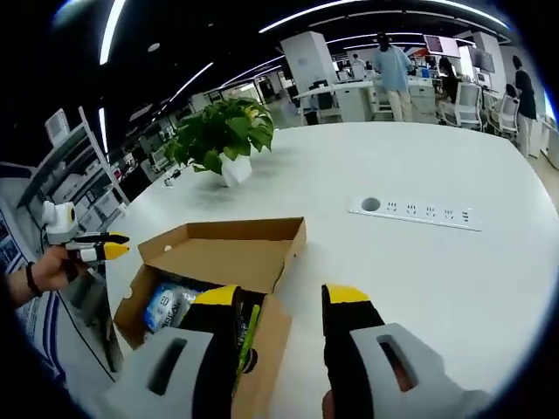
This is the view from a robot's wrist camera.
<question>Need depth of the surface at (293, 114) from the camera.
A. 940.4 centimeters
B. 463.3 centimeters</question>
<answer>B</answer>
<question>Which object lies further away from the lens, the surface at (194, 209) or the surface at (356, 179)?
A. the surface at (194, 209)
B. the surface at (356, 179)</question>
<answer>A</answer>
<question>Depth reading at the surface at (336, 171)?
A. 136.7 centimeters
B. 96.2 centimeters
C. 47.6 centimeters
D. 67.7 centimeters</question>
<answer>C</answer>
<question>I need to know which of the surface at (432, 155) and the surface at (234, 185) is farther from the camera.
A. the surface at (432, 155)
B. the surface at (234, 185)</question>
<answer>B</answer>
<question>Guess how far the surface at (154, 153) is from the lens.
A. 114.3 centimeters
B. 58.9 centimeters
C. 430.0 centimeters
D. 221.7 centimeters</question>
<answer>C</answer>
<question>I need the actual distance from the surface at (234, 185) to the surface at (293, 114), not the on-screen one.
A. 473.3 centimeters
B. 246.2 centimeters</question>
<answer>A</answer>
